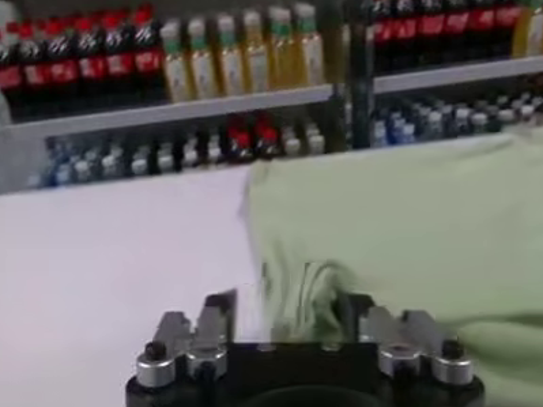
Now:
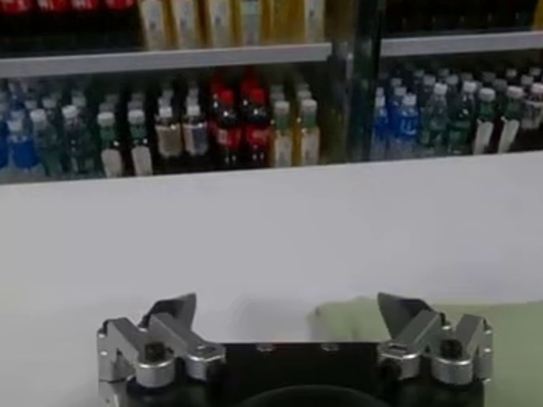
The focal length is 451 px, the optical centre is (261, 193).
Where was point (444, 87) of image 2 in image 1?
[438, 116]
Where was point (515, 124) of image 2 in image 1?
hidden
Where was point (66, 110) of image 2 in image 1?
[105, 160]
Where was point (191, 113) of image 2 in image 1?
[213, 155]
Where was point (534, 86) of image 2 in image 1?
[523, 108]
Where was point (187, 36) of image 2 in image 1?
[206, 89]
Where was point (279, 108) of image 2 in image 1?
[290, 145]
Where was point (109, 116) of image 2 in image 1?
[142, 162]
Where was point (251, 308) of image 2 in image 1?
[248, 240]
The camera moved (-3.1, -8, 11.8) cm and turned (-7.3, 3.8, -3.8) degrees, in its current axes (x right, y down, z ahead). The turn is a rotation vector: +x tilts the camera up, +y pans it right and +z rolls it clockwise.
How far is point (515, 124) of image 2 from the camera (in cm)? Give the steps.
In image 1: hidden, so can't triangulate
Depth by eye: about 121.0 cm
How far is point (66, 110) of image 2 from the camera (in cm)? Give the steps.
In image 1: (105, 160)
Lens distortion: small
With the camera's turn undone = (105, 160) rotated by (7.3, -3.8, 3.8) degrees = (72, 88)
Parallax in y = 88 - 110 = -22 px
Pixels from centre = 88 - 193 = -105 px
Depth = (focal length * move down - pixels from centre * move ahead) / parallax = (451 * (-8) - (-105) * 11.8) / (-22) = (-3608 - (-1239)) / (-22) = -2369 / (-22) = 107.7 cm
